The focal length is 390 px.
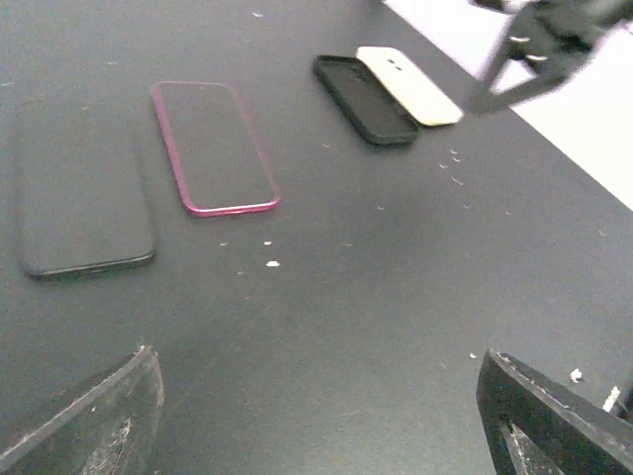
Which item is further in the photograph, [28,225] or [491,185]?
[491,185]

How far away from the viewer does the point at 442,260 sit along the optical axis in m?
0.33

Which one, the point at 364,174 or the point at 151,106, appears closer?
the point at 151,106

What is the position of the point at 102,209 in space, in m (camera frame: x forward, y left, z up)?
(0.249, 0.138, 0.020)

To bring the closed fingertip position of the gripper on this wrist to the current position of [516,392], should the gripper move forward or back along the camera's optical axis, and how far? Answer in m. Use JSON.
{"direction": "back", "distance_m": 0.019}

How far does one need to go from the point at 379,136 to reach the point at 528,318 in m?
0.22

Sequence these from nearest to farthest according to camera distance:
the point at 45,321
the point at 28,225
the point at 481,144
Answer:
1. the point at 45,321
2. the point at 28,225
3. the point at 481,144

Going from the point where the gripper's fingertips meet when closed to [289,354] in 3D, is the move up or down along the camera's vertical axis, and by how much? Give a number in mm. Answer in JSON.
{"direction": "down", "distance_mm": 36}

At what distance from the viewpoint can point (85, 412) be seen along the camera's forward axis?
0.219 feet

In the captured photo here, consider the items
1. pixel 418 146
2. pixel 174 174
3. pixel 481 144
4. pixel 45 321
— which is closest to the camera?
pixel 45 321

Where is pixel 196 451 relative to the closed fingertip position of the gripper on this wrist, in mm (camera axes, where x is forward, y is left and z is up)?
(94, 60, -71)

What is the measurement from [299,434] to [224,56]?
37.3 centimetres

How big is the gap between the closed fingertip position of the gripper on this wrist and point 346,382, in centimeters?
15.2

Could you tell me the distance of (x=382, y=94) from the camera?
47.7 cm

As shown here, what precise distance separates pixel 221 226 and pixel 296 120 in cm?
16.0

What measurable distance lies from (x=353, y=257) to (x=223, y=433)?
15.3cm

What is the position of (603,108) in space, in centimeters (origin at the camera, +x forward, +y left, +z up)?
(55.9, -41.6, 19.2)

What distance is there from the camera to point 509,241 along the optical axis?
38.0 centimetres

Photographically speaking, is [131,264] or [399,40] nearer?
[131,264]

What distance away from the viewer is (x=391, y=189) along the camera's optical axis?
368 mm

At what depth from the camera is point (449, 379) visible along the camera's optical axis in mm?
263

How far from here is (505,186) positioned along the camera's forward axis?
0.44 m

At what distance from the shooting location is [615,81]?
54.0 cm

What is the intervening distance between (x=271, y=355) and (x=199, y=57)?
0.32m

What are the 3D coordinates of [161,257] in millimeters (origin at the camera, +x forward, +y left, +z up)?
(247, 99, -11)

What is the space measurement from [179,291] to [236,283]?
36 millimetres

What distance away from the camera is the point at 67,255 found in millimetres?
225
